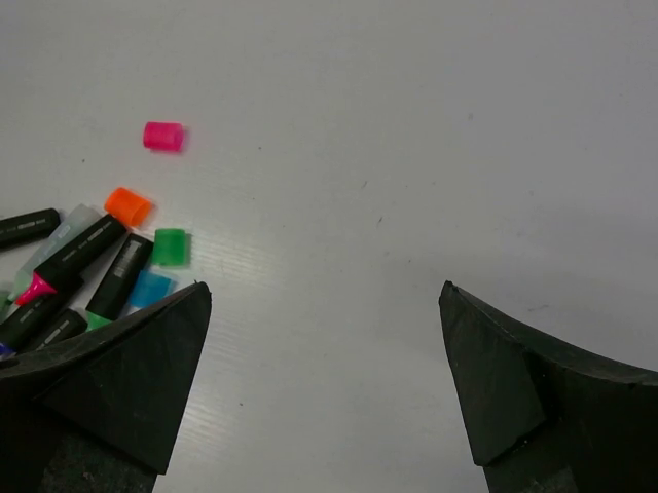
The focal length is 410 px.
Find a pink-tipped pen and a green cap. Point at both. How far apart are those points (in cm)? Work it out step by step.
Pink-tipped pen: pixel (39, 288), depth ≈ 32.2 cm
Green cap: pixel (172, 247), depth ≈ 34.7 cm
Gap across the image ≈ 10.3 cm
Depth gap = 34.7 - 32.2 = 2.5 cm
Distance = √(gap across the image² + depth gap²) = √(10.3² + 2.5²) = 10.6 cm
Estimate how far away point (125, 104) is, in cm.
38.8
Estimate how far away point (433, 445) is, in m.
0.32
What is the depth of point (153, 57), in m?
0.40
